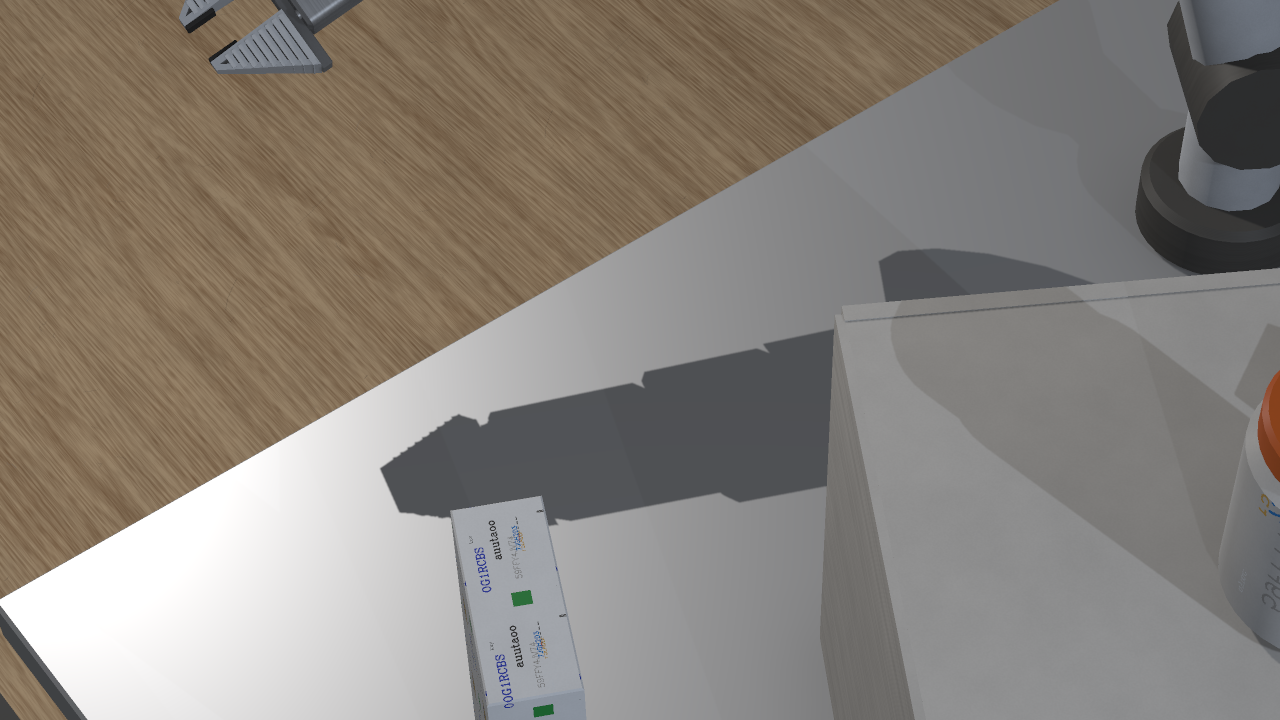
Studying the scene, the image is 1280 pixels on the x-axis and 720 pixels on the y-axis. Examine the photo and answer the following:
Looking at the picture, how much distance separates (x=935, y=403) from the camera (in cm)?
108.2

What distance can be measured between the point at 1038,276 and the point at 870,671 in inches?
15.68

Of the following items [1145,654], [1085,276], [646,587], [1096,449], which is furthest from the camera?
[1085,276]

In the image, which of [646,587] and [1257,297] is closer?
[1257,297]

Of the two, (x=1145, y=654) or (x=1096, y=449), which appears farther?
(x=1096, y=449)

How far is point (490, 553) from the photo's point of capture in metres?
1.102

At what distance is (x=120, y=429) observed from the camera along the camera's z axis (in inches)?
91.24

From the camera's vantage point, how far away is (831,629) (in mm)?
1230

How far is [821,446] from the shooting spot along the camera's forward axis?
1.362 m

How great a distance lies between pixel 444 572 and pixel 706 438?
154 millimetres

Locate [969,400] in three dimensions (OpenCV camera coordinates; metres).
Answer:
(0.133, 0.016, 1.082)

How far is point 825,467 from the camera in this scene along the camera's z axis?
4.439ft

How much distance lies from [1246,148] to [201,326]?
1245mm

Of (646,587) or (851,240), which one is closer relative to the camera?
(646,587)

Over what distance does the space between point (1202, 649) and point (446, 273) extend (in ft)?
4.911

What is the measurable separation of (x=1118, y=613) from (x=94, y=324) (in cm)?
154.7

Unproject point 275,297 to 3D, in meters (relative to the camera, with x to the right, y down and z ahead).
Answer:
(-0.328, -0.056, 2.418)

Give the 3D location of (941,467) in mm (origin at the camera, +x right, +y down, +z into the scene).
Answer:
(119, 42, 1059)

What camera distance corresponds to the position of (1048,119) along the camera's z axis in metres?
1.519

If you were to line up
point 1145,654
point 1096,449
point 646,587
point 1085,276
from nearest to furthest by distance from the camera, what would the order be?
point 1145,654 < point 1096,449 < point 646,587 < point 1085,276

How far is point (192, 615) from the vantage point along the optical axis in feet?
4.265

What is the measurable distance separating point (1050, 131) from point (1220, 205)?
130 mm

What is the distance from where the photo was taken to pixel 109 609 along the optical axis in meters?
1.304
